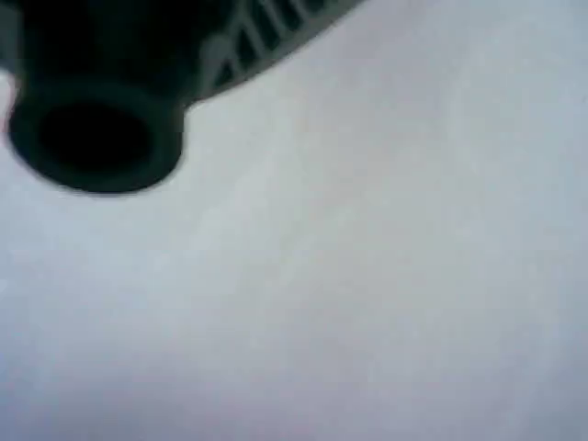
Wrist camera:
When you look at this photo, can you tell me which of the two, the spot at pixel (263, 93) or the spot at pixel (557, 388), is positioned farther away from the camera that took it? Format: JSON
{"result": "spot at pixel (557, 388)"}
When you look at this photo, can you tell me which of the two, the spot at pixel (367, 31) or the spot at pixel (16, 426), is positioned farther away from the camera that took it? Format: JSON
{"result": "spot at pixel (16, 426)"}
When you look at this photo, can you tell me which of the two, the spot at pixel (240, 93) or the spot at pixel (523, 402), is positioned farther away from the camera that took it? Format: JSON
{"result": "spot at pixel (523, 402)"}
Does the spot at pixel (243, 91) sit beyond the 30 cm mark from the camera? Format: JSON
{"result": false}
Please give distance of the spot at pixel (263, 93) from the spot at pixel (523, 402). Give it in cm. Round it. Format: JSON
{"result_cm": 22}
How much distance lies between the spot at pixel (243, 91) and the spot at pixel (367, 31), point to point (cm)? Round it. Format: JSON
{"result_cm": 6}
